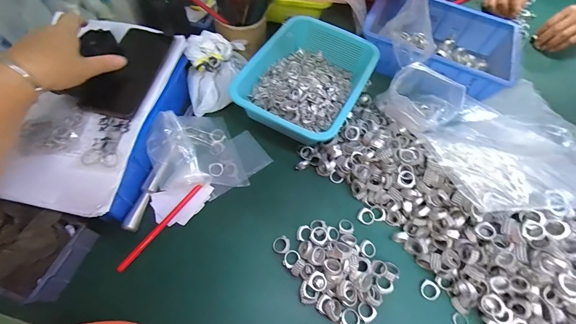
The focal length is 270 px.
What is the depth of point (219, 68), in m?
0.438
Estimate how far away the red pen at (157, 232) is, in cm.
39.2
